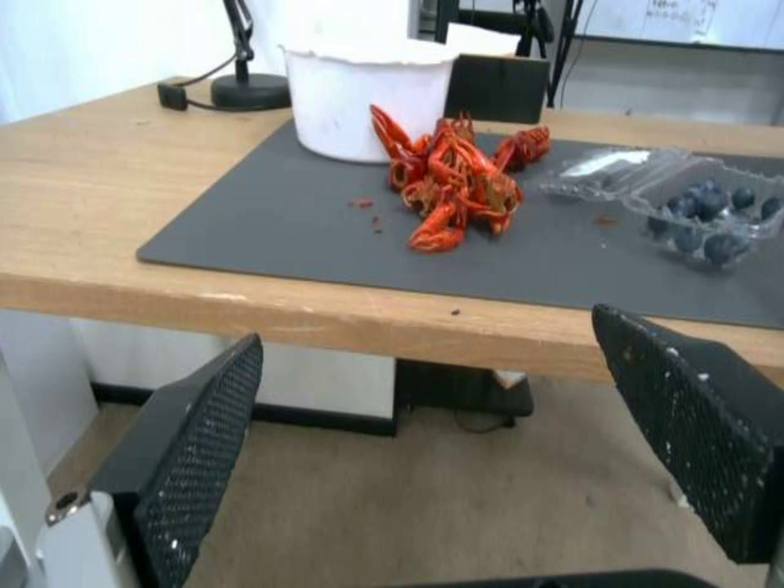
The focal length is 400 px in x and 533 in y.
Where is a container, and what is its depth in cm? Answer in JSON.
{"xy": [339, 78], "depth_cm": 42.0}
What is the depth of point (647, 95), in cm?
276.0
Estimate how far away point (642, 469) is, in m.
1.169
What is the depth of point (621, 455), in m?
1.203
